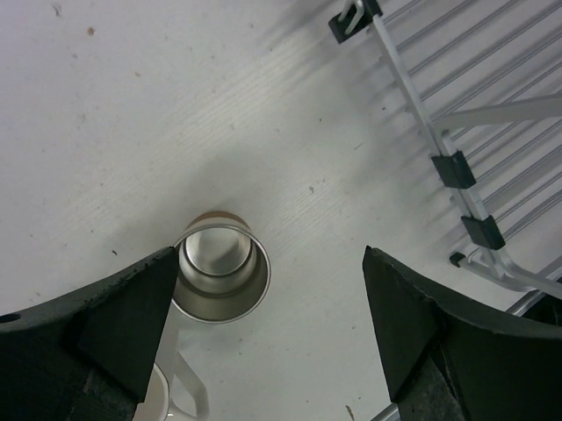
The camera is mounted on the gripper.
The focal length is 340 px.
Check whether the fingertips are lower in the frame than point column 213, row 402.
No
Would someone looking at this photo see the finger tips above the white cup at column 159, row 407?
Yes
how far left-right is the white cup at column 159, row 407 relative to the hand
Left by 7.8 cm
